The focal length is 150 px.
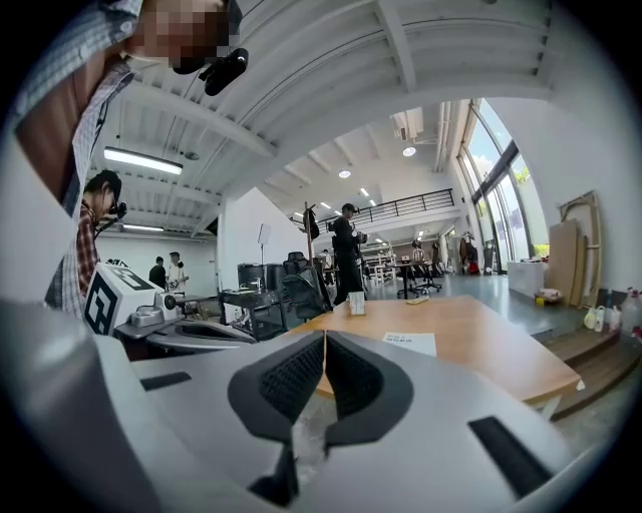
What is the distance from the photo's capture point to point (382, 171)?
5582 mm

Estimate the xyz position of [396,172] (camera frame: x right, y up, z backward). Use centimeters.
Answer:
(299.9, 341.9, -540.2)

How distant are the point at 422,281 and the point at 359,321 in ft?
10.623

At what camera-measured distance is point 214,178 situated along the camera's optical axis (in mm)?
2262

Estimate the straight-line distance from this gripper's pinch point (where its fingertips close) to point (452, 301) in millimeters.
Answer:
1134

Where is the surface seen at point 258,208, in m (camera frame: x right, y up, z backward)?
(-1.743, 1.251, -3.742)

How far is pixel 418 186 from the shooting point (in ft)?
16.956

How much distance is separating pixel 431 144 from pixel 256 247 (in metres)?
6.897

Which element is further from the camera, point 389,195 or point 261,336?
point 389,195

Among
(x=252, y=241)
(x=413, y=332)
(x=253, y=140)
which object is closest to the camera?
(x=413, y=332)

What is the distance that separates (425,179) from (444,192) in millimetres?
911

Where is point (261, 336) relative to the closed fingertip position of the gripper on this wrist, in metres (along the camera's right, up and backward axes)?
(-0.736, -0.906, -1.492)

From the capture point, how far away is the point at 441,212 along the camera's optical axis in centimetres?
476.0

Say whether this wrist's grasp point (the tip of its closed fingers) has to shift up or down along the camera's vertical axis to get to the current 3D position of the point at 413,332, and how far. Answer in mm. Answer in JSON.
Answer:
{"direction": "down", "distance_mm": 268}

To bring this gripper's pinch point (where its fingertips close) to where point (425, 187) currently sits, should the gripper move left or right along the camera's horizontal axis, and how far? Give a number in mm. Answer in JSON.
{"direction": "right", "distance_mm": 4056}

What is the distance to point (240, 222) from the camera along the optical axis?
3146 mm

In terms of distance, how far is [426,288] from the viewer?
2974 mm

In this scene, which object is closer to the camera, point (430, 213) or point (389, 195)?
point (430, 213)

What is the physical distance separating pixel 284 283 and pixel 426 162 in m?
6.851

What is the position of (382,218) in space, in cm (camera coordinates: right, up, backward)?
(252.5, 158.3, -613.2)

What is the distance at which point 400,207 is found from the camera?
5611 millimetres

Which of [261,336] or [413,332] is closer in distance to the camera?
[413,332]

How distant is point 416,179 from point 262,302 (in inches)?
264.49

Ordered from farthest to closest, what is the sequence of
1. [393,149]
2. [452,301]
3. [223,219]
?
[393,149] → [223,219] → [452,301]

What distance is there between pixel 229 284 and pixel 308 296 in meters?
2.361

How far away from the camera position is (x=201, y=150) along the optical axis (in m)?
1.601

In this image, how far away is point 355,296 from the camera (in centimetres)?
94.1
